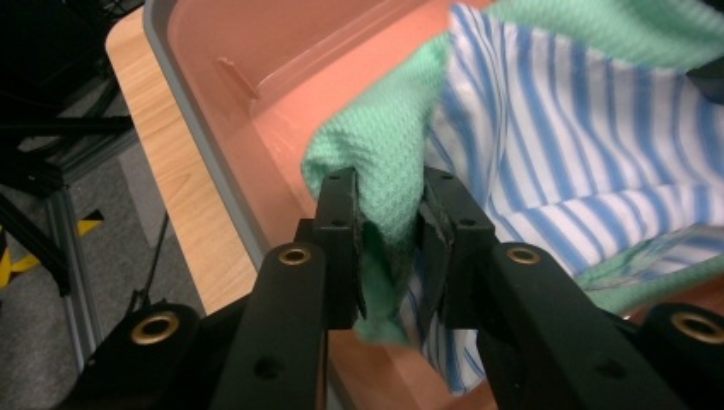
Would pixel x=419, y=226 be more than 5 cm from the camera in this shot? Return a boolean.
true
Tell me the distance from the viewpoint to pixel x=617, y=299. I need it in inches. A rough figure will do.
6 in
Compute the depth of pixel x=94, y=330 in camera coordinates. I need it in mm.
1060 mm
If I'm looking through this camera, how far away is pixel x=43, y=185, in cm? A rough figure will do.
120 cm
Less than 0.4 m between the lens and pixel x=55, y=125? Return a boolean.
false
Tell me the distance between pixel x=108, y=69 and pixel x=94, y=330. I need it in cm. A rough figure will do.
87 cm
